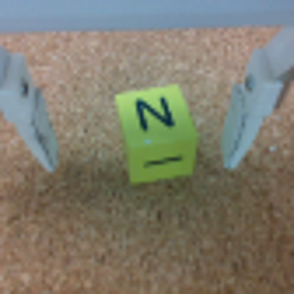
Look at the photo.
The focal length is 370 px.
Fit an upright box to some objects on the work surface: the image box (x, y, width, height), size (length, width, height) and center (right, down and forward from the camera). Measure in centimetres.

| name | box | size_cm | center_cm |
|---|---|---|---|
| yellow-green letter cube | [116, 84, 84, 98] | [4.6, 3.6, 3.5] | [0.9, -0.7, 19.5] |

